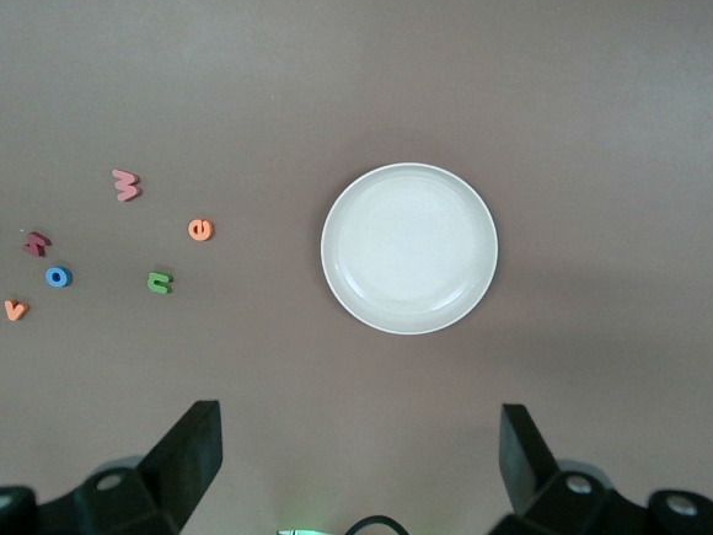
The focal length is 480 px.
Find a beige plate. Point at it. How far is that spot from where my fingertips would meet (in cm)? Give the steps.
Where the fingertips would meet: at (365, 415), depth ≈ 16.4 cm
Beige plate: at (409, 249), depth ≈ 55.4 cm
Forward = object depth − fingertip depth = 55.4 − 16.4 = 39.0 cm
Right of the fingertips ≈ 2.7 cm
Down from the fingertips ≈ -5.1 cm
Distance = √(forward² + right² + down²) = √(39.0² + 2.7² + (-5.1)²) = 39.4 cm
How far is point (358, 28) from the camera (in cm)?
50.6
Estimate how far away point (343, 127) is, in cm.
52.9
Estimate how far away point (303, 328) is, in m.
0.58
